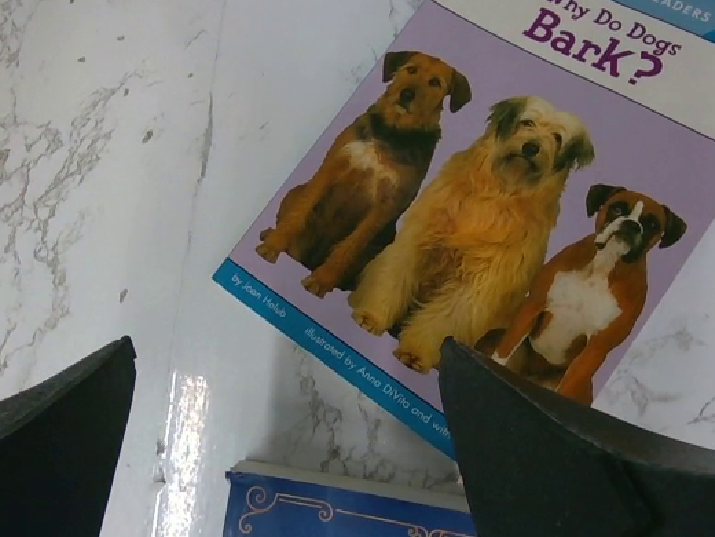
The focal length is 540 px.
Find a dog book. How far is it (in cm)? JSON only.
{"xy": [509, 193], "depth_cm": 22.4}
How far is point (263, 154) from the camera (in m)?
0.25
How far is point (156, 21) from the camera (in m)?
0.28
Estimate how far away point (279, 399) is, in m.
0.23
